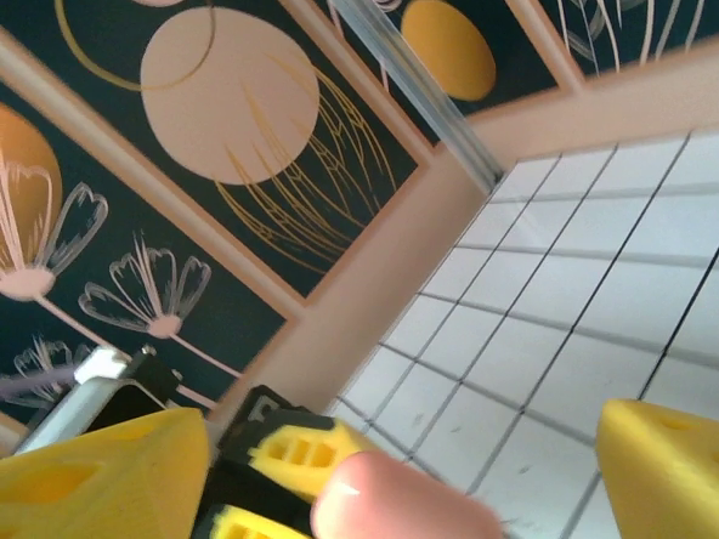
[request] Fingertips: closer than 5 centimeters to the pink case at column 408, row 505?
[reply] nope
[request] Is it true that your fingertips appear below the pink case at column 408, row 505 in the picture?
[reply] nope
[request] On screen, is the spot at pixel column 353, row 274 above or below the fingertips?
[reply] above
